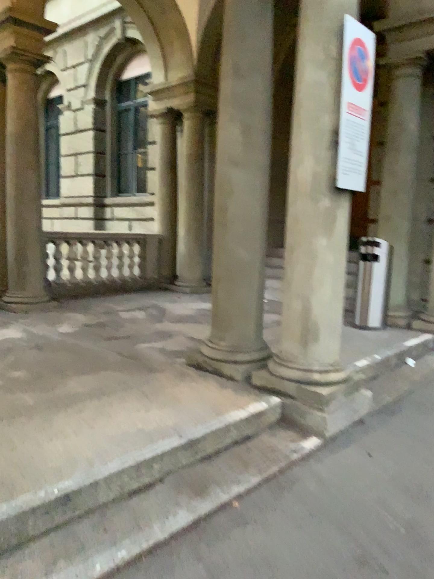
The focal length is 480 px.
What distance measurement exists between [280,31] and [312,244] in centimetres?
158

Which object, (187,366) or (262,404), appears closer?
(262,404)

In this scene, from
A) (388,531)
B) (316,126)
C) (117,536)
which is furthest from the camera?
(316,126)

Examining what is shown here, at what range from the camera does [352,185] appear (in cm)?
308

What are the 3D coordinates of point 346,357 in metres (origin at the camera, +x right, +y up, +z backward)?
(1.19, -0.68, -4.40)

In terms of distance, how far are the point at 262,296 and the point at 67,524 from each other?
212 centimetres

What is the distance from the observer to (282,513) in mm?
2256

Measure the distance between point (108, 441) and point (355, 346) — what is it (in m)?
3.01

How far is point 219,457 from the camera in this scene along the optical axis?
2668 millimetres

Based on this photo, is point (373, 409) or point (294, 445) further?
point (373, 409)

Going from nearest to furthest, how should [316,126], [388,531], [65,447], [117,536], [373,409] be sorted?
[117,536] < [388,531] < [65,447] < [316,126] < [373,409]

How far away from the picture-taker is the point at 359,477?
8.56 ft

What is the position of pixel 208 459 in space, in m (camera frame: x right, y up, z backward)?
(-0.04, -0.96, -2.62)

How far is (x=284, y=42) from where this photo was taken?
11.3ft

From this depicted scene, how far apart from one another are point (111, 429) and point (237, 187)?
1896mm

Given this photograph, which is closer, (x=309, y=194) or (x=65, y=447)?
(x=65, y=447)

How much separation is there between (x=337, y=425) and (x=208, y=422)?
858mm

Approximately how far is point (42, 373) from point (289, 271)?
1963 mm

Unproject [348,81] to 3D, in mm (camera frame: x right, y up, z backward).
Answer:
(820, 1252, -2982)

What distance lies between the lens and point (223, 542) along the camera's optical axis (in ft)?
6.65

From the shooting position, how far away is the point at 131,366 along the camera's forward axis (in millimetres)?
3846

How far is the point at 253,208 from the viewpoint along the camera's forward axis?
3529 millimetres

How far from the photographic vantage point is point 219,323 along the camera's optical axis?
12.1 feet
